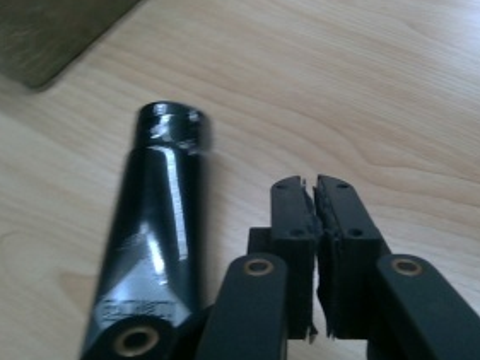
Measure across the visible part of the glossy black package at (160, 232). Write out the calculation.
Real size ≈ 3.8 cm
Edge pixels: (113, 222), (202, 242)
Size in pixels = √((202 - 113)² + (242 - 222)²) = 91 px
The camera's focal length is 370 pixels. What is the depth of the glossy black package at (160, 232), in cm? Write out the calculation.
Distance from the camera = focal length × real size / size in pixels = 370 × 3.8 / 91 = 15.5 cm
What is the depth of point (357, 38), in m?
0.23
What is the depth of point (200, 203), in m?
0.16
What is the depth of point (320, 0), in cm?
25.5
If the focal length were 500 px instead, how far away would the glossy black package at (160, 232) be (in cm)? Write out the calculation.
Distance from the camera = focal length × real size / size in pixels = 500 × 3.8 / 91 = 20.9 cm
